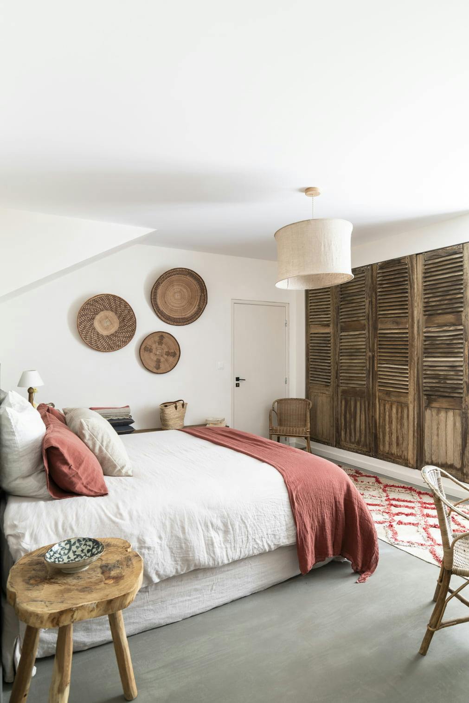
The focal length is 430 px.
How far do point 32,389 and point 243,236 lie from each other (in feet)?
8.16

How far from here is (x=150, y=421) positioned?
477 centimetres

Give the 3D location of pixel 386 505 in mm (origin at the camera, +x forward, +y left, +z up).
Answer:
(3693, -1293, -1311)

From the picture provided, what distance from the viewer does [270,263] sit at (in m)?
5.70

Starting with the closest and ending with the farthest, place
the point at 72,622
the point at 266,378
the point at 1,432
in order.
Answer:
the point at 72,622 → the point at 1,432 → the point at 266,378

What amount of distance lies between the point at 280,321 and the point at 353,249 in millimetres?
1319

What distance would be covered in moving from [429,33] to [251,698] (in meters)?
2.64

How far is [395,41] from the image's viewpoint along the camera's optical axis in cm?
168

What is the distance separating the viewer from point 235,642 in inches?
78.9

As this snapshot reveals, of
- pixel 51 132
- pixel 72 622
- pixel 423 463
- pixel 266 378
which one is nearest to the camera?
pixel 72 622

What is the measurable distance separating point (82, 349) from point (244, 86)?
3.14m

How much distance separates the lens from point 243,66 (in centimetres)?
183

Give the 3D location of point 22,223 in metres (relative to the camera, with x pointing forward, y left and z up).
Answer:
(3.62, 1.77, 1.07)

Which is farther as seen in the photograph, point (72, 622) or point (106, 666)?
point (106, 666)

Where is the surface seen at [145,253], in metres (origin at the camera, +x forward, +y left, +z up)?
(4.80, 0.98, 1.08)

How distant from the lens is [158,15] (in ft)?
5.07

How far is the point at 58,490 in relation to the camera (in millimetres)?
2062

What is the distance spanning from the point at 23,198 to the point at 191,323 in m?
2.24

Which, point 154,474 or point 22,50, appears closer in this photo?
point 22,50

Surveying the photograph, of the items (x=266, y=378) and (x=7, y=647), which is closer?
(x=7, y=647)

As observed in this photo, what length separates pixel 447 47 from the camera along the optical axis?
67.7 inches

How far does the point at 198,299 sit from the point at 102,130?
2854 mm

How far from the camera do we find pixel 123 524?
77.8 inches
